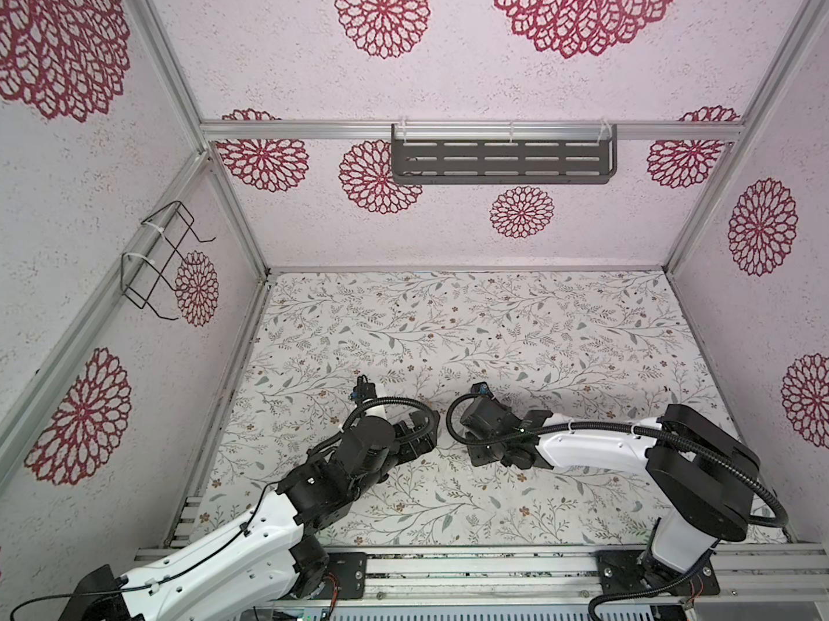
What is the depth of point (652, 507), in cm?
83.2
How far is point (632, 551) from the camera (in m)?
0.773
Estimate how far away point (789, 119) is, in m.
0.866
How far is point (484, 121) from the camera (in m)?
0.947
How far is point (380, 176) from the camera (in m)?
1.057
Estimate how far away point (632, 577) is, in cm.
74.7
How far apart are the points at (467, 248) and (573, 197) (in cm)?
31.5
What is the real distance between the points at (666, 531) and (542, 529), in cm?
26.9
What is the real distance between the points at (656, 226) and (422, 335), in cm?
70.2
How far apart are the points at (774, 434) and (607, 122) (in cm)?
74.3
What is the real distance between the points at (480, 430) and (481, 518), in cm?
22.6
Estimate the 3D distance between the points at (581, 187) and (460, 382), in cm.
57.6
